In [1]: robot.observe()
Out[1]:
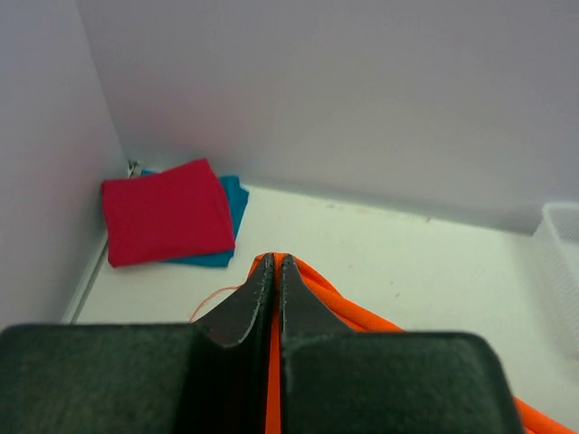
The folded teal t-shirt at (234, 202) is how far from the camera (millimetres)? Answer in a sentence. From the viewpoint of this photo, the folded teal t-shirt at (234, 202) is 750mm away.
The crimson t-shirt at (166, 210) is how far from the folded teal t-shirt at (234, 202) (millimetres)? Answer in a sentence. Between the folded teal t-shirt at (234, 202) and the crimson t-shirt at (166, 210), the distance is 143mm.
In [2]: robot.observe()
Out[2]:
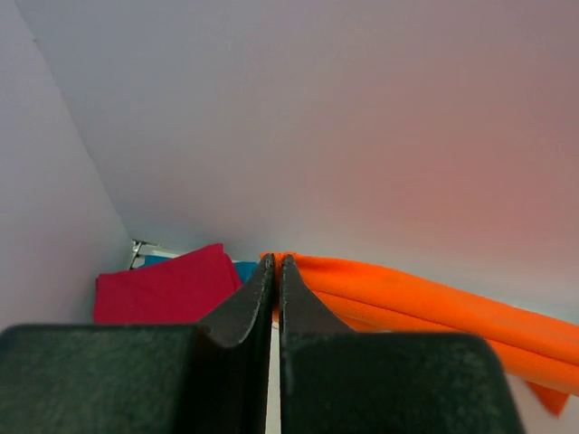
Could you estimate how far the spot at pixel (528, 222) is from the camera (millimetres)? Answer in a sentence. The camera is separated from the spot at pixel (528, 222) by 489mm.
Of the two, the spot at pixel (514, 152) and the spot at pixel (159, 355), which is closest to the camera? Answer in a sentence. Comparing the spot at pixel (514, 152) and the spot at pixel (159, 355), the smaller distance from the camera belongs to the spot at pixel (159, 355).
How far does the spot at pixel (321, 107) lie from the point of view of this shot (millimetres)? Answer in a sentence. The camera is separated from the spot at pixel (321, 107) by 389mm.
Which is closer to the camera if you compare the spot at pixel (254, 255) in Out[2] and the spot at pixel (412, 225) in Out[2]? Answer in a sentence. Depth-wise, of the spot at pixel (254, 255) in Out[2] and the spot at pixel (412, 225) in Out[2], the nearer is the spot at pixel (412, 225) in Out[2].
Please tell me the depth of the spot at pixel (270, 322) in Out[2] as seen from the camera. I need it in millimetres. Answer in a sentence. The estimated depth of the spot at pixel (270, 322) in Out[2] from the camera is 84mm.
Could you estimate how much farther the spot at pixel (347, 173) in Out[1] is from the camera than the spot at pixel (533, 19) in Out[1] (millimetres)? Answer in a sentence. Along the optical axis, the spot at pixel (347, 173) in Out[1] lies beyond the spot at pixel (533, 19) in Out[1] by 282mm.
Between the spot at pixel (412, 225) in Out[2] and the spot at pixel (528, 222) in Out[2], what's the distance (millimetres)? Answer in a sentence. The straight-line distance between the spot at pixel (412, 225) in Out[2] and the spot at pixel (528, 222) in Out[2] is 157mm.
